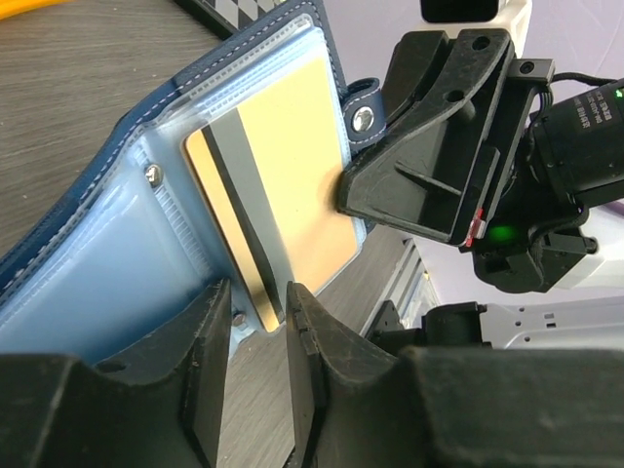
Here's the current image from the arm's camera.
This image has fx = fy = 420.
**To group a napkin with the card holder @ (127,249), which side of the photo, left or right, should it be placed on?**
Left.

**Which way should the camera turn, left or right, for the card holder @ (127,249) to leave the frame before whatever is at the centre of the current view does?**
Right.

